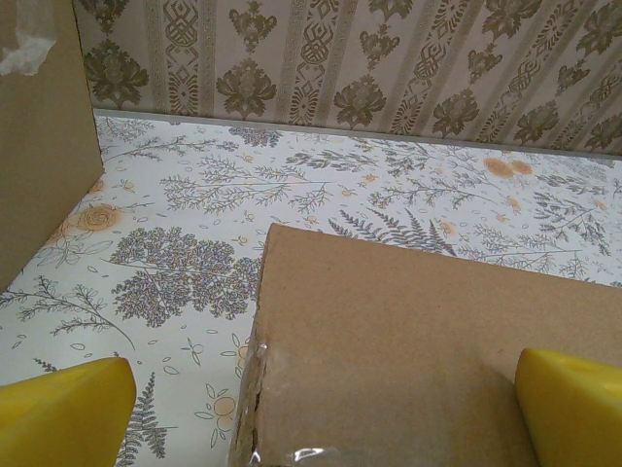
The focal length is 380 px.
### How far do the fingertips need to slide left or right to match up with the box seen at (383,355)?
1.5 cm right

